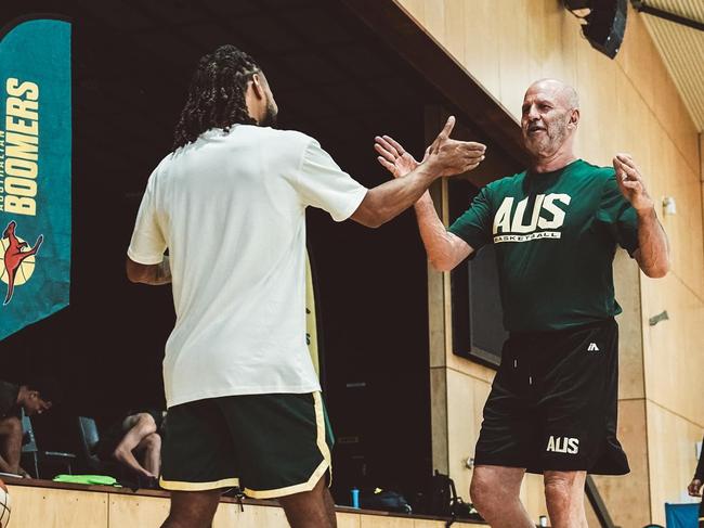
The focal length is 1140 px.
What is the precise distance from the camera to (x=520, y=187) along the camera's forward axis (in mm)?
4125

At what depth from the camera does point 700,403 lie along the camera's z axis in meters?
18.4

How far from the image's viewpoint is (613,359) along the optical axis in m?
3.93

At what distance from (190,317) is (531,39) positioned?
8.84 metres

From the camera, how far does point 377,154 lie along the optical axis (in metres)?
12.8

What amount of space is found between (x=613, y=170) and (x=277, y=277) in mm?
1462

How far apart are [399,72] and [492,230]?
24.9 feet

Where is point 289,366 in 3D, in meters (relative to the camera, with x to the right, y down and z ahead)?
(-0.16, 0.27, 2.97)

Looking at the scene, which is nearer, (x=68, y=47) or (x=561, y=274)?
(x=561, y=274)

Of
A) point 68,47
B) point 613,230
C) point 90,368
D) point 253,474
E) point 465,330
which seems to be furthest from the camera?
point 90,368

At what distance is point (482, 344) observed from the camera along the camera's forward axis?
1247 centimetres

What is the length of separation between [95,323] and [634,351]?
7.19 meters

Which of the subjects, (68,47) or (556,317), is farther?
(68,47)

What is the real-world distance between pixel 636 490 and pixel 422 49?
721 centimetres

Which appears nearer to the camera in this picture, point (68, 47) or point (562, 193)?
point (562, 193)

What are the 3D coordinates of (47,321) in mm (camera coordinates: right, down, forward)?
(-4071, 766, 15281)

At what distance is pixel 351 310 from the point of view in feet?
42.7

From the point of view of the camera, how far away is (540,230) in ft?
12.9

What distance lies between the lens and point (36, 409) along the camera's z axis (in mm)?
9352

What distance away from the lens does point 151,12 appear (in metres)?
10.3

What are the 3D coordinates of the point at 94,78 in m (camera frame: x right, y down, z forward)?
(-2.64, -1.90, 11.76)

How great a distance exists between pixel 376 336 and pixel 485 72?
3.83 m

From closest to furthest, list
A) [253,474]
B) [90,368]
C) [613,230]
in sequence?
[253,474]
[613,230]
[90,368]
